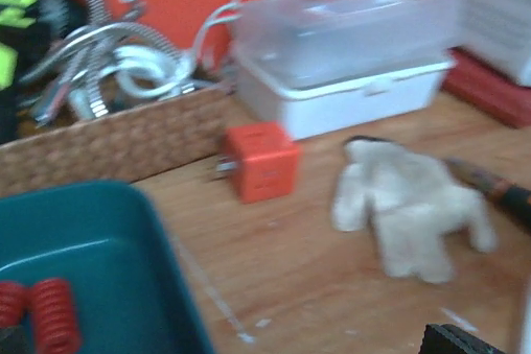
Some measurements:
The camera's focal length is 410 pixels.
Say which of the orange block seen at column 260, row 156 and the large red coil spring seen at column 51, row 299 is closer to the gripper's fingertips.
1: the large red coil spring
2: the orange block
1
The white glove seen at column 395, row 187, left of the hand or right of it?
1: right
2: left
1
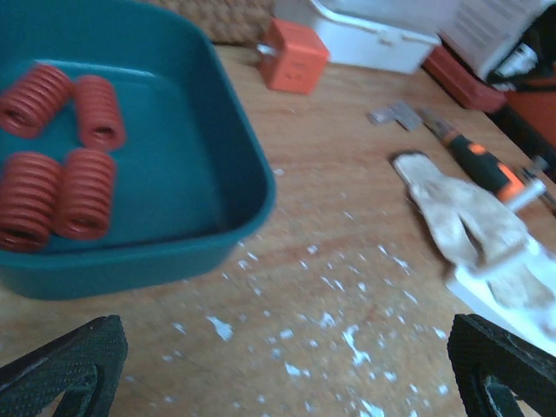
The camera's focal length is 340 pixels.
Say which of the orange cube seen at column 292, row 69 and the teal tray seen at column 195, row 191 is closer to the gripper's fingertips.
1: the orange cube
2: the teal tray
2
The red coil spring seen at column 37, row 95, left of the hand or right of it?
1: left
2: right
1
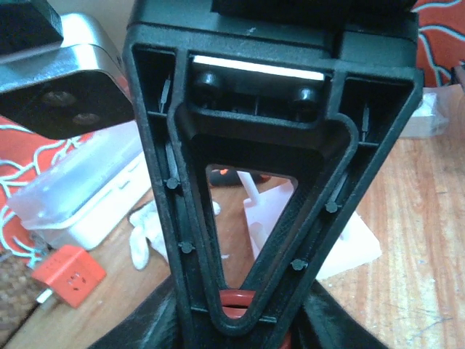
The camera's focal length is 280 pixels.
The orange block seen at column 70, row 272, left of the hand or right of it?
1: left
2: right
1
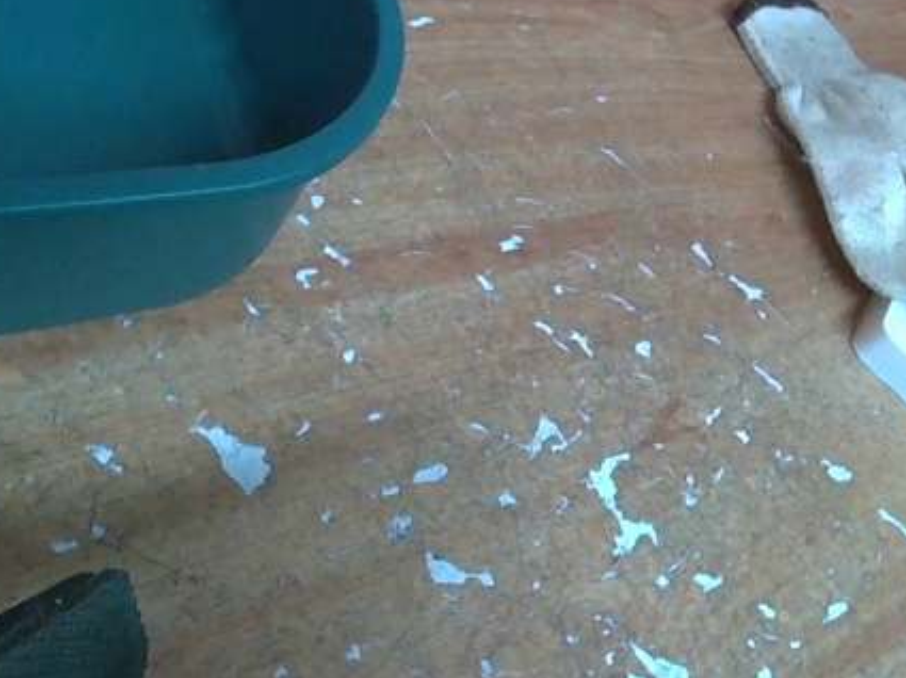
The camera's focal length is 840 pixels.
The teal tray seen at column 135, row 30, left of the hand or right of it?
1: left
2: right
1
